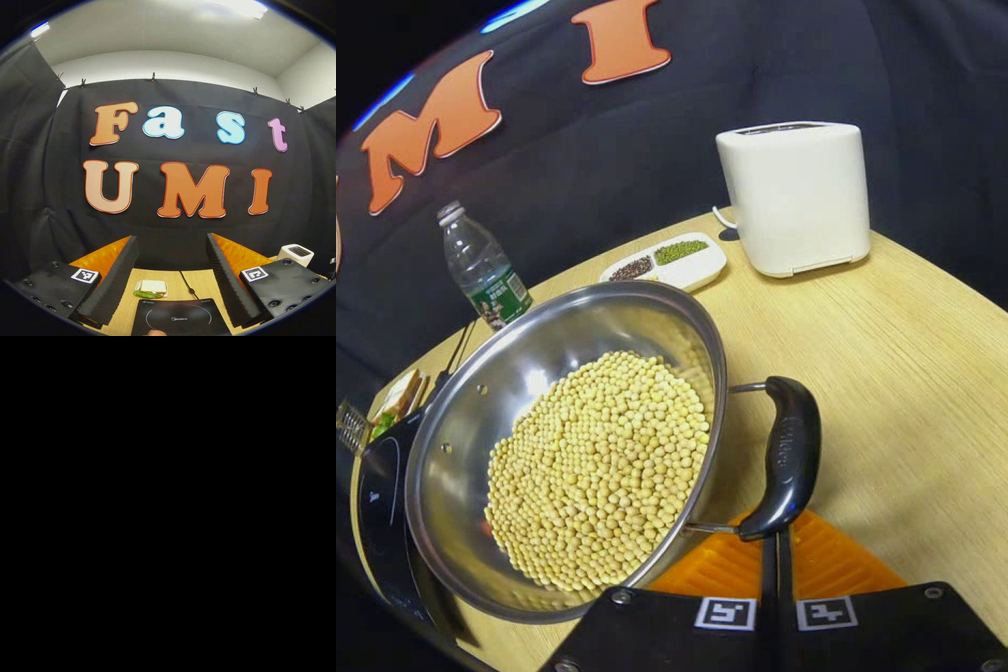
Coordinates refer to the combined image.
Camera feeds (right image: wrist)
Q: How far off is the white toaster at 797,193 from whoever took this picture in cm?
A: ~23.7 cm.
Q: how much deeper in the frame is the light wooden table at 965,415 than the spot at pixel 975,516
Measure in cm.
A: ~4.3 cm.
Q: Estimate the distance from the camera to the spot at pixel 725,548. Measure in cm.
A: ~9.4 cm.
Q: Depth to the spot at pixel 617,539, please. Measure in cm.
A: ~15.6 cm.
